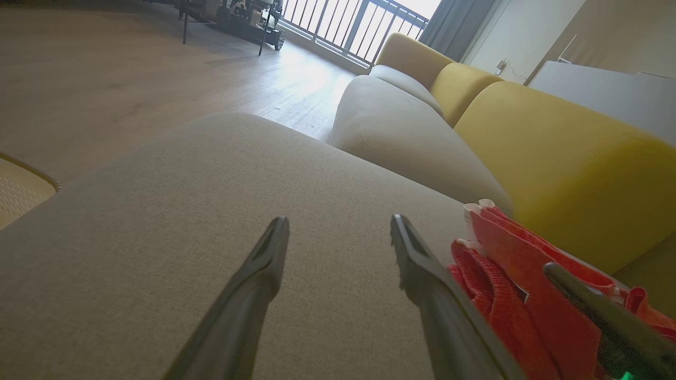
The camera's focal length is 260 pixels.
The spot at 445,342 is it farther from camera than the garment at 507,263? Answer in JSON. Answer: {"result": false}
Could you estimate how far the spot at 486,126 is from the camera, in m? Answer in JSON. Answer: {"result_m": 1.209}
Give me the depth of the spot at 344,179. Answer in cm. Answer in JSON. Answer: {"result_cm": 38.6}
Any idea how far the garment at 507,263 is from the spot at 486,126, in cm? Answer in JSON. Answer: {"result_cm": 119.6}
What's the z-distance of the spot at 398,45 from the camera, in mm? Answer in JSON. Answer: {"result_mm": 2327}
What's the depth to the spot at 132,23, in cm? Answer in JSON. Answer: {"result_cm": 150.7}
